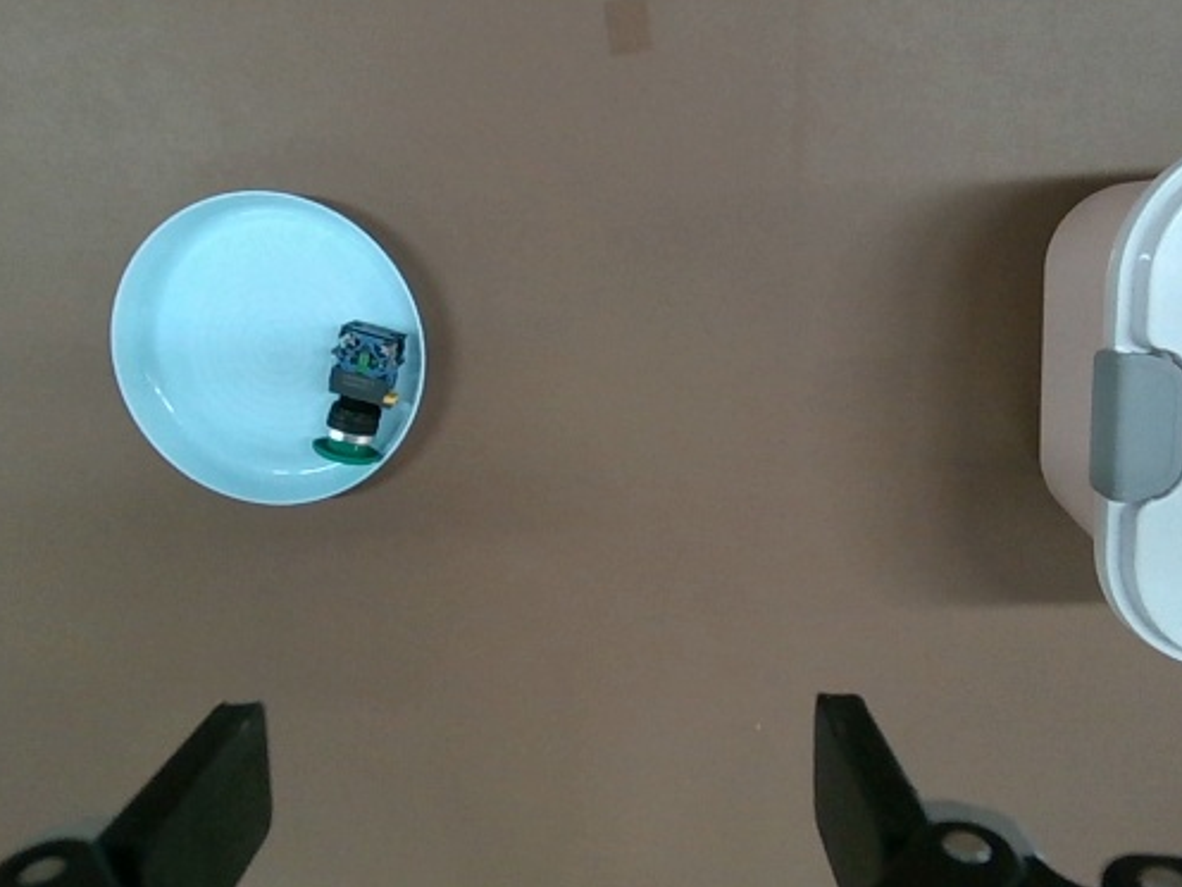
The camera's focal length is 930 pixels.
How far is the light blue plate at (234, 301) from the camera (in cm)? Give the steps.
Physical span ≈ 18.3 cm
Edge pixels: (269, 194), (269, 504)
Span in pixels = 504 - 194 = 310 px
Depth = focal length × physical span / span in pixels = 930 × 18.3 / 310 = 54.9 cm
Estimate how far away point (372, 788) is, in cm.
60.3
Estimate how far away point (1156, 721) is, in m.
0.572
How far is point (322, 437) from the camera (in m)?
0.554
